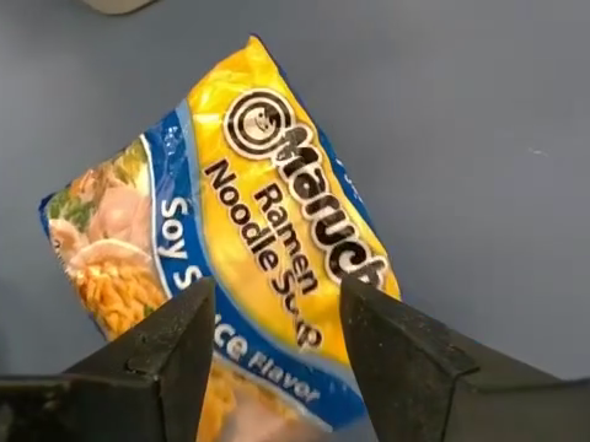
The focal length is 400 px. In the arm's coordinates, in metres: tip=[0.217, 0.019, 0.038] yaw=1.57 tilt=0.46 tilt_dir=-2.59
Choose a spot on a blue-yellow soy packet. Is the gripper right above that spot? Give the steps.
Blue-yellow soy packet: at (214, 265)
Going straight down, the gripper lands at: (285, 289)
Gap right in the picture: about -0.021 m
Gap up in the picture: about 0.007 m
Picture right, in the arm's axes = (cos(yaw), sin(yaw)) = (cos(1.57), sin(1.57)) = (0.001, 1.000)
Picture up, in the arm's axes = (-sin(yaw), cos(yaw)) = (-1.000, 0.001)
Move = gap right * picture right + gap up * picture up = -0.021 * (0.001, 1.000) + 0.007 * (-1.000, 0.001) = (-0.007, -0.021) m
Target = tip + move = (0.217, 0.019) + (-0.007, -0.021) = (0.210, -0.002) m
Length of the move = sqrt((-0.007)^2 + (-0.021)^2) = 0.022 m
Lined up (within 0.02 m)? 0.022 >= 0.02, so no
